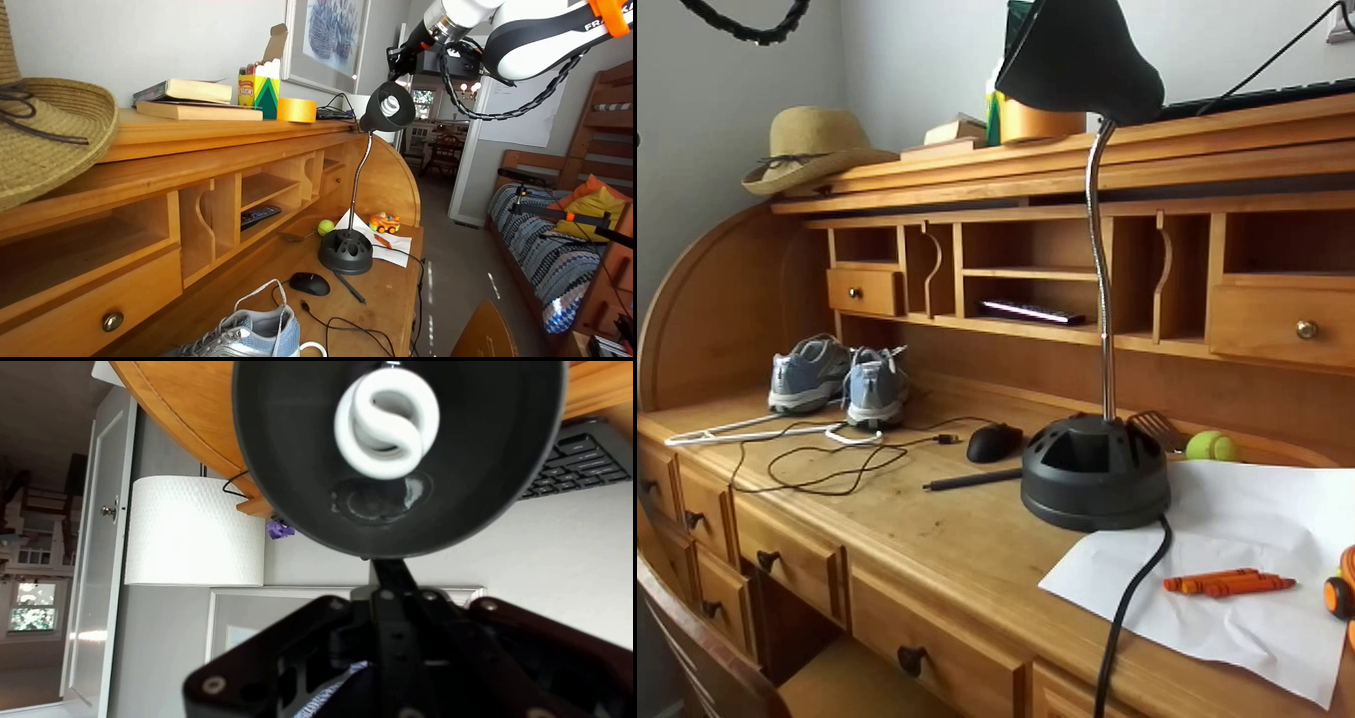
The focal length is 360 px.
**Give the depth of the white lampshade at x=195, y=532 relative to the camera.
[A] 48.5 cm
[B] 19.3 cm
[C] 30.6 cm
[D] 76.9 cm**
D

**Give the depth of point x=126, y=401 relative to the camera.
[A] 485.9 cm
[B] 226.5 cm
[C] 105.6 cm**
B

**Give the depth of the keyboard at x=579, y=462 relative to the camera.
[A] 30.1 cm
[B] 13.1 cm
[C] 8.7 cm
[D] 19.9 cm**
A

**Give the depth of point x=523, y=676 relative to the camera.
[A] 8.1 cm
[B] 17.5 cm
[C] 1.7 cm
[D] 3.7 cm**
A

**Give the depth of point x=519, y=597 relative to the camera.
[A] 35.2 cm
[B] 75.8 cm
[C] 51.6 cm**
C

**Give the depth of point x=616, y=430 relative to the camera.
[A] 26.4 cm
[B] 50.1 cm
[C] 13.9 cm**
A

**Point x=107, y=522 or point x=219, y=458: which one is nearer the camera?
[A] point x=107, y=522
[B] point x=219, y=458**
B

